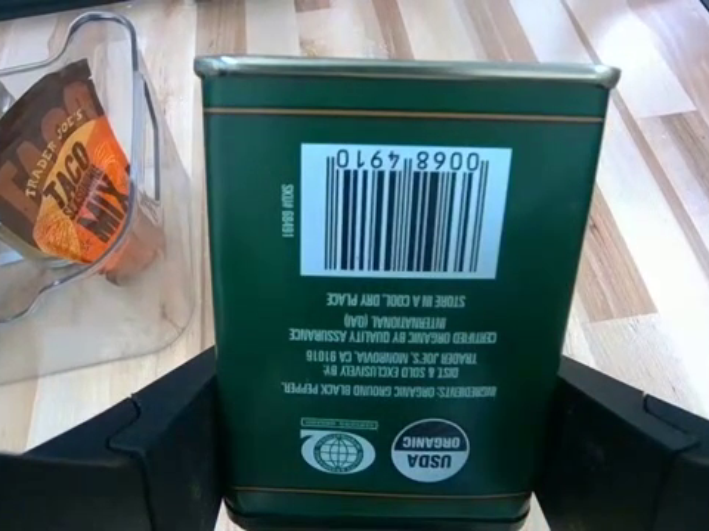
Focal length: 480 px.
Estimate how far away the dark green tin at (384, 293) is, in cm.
7.2
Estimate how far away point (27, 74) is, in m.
0.402
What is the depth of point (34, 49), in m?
0.419
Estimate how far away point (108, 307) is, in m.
0.292
